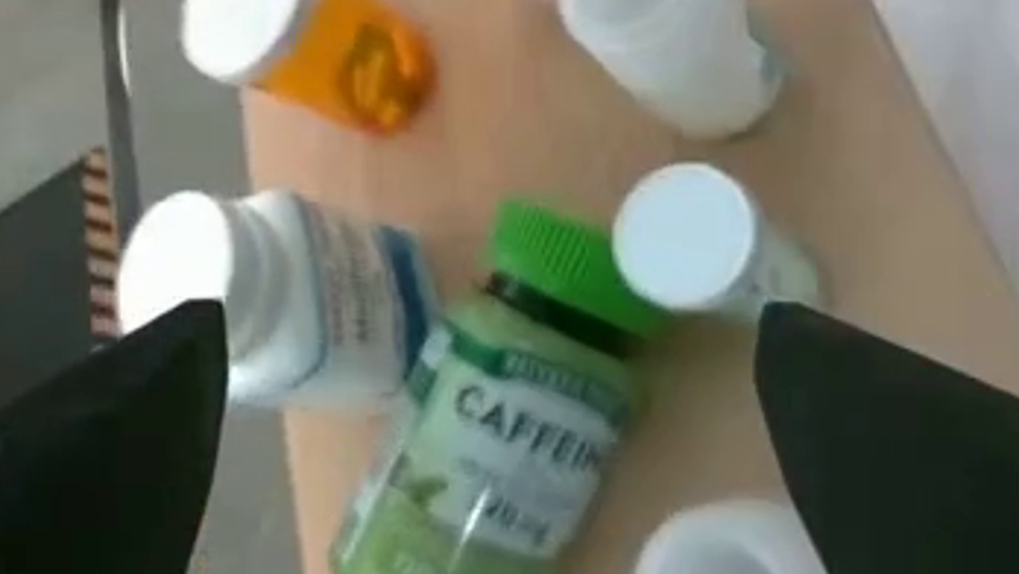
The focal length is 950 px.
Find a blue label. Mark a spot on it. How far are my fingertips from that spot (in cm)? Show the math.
Where the fingertips would meet: at (497, 341), depth ≈ 11.0 cm
Blue label: at (367, 297), depth ≈ 23.7 cm
Ahead = object depth - fingertip depth = 23.7 - 11.0 = 12.7 cm
Right of the fingertips ≈ -2.1 cm
Down from the fingertips ≈ 1.1 cm
Straight-line distance = sqrt(ahead^2 + right^2 + down^2) = sqrt(12.7^2 + (-2.1)^2 + 1.1^2) = 12.9 cm
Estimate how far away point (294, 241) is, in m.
0.22
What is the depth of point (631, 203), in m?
0.18
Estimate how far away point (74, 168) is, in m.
2.08
